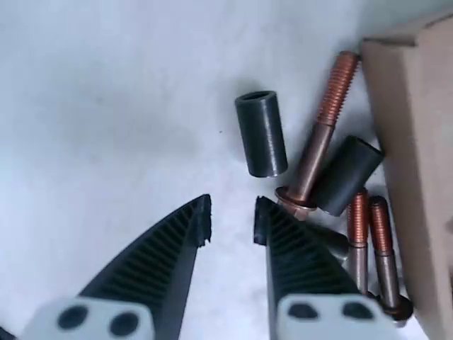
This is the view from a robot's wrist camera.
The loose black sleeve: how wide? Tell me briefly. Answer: About 1.7 centimeters, judging by the image.
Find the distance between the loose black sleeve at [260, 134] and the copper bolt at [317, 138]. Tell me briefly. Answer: Straight line: 2.8 centimeters.
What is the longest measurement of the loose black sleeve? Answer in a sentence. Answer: I'd say 3.7 centimeters.
